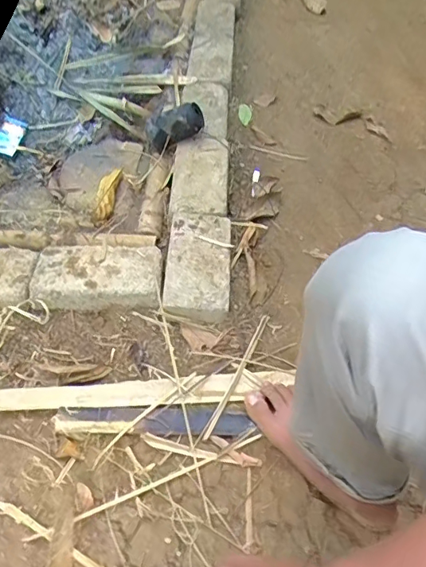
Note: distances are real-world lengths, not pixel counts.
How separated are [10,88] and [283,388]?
105.0cm

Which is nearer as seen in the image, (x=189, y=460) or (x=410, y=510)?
(x=410, y=510)

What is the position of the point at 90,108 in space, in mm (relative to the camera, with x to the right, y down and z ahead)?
(-309, -442, 1244)

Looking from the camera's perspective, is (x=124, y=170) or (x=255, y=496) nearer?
(x=255, y=496)

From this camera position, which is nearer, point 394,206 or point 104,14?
point 394,206

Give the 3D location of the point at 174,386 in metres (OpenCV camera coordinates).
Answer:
(-0.058, 0.156, 0.761)

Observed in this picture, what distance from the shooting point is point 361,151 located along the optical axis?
1.16 meters

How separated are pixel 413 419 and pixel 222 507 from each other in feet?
1.38

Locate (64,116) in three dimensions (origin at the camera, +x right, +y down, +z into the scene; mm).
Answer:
(-378, -427, 1263)

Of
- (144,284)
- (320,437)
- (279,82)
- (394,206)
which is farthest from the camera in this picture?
(279,82)

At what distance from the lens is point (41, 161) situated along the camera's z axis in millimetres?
1197

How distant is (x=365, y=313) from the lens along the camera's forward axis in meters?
0.33

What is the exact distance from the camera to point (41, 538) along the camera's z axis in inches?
26.47

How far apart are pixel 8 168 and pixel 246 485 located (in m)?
0.90

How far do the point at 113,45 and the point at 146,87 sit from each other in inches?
14.69

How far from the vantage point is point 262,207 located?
1.01 m

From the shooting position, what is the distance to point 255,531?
2.168 ft

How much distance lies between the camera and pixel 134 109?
119.9cm

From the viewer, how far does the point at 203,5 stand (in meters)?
1.58

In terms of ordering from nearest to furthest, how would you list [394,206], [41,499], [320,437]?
[320,437], [41,499], [394,206]

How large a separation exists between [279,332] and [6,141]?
0.83 metres

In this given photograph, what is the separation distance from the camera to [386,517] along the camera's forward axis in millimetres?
642

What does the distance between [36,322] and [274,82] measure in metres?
0.97
